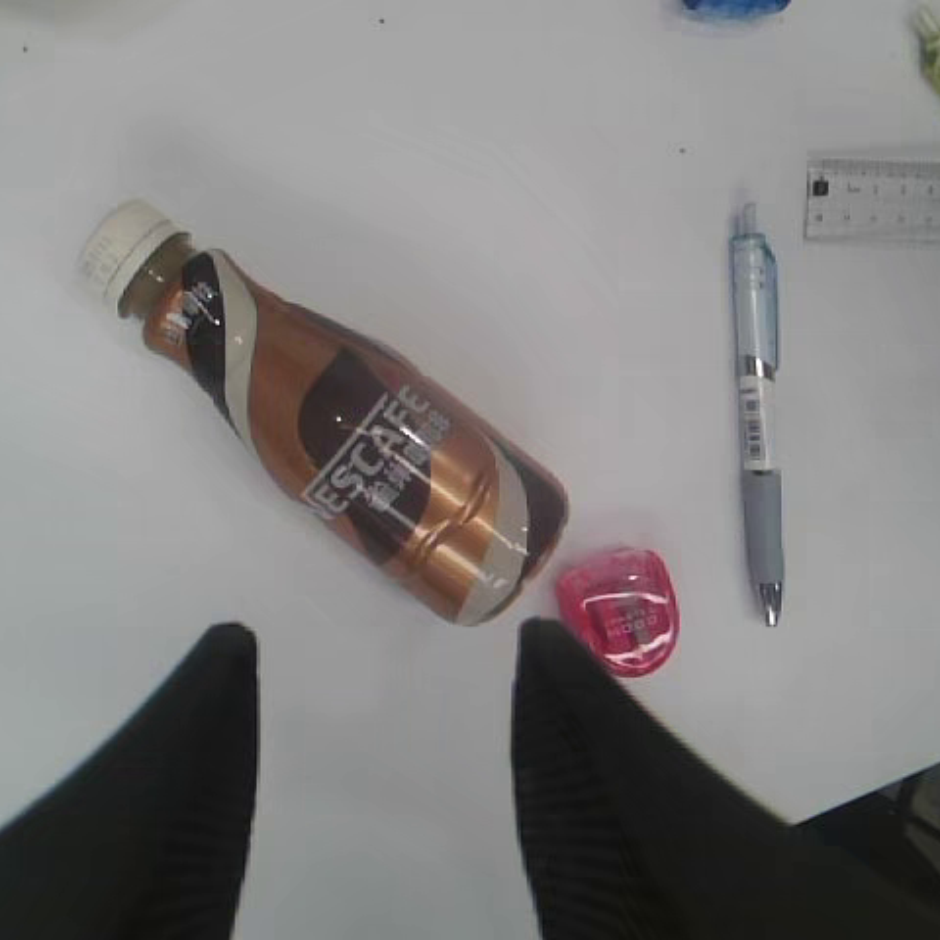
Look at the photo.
30 mm of clearance, enough for the coffee @ column 331, row 441? no
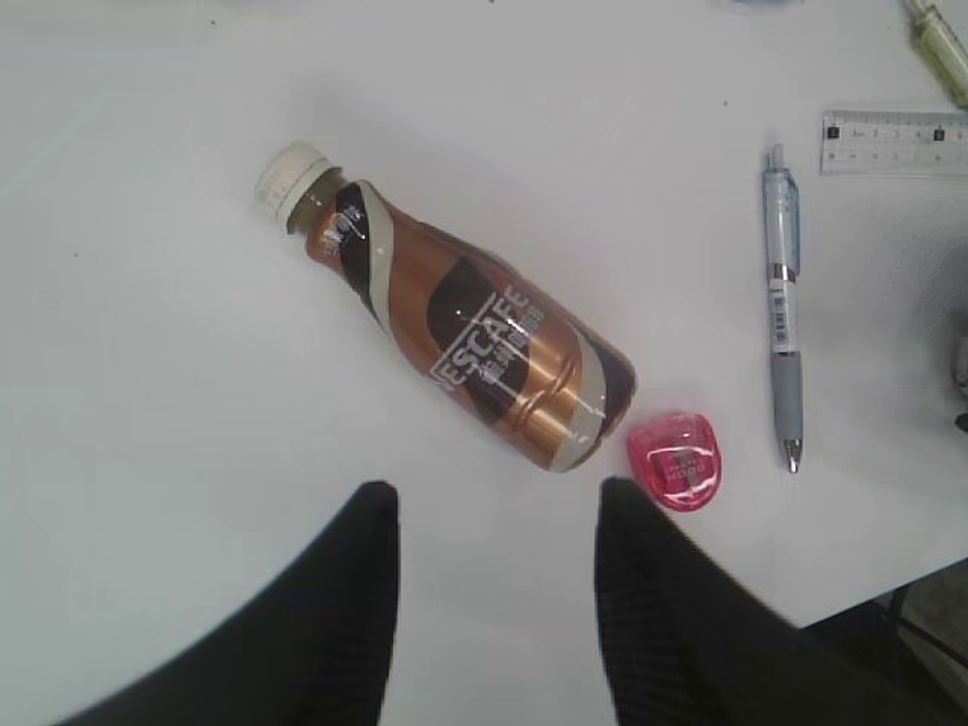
23 mm of clearance, enough for the coffee bottle @ column 456, row 341? no
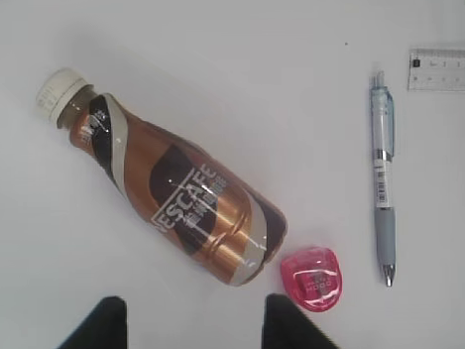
60 mm of clearance, enough for the pink sharpener @ column 311, row 276? yes
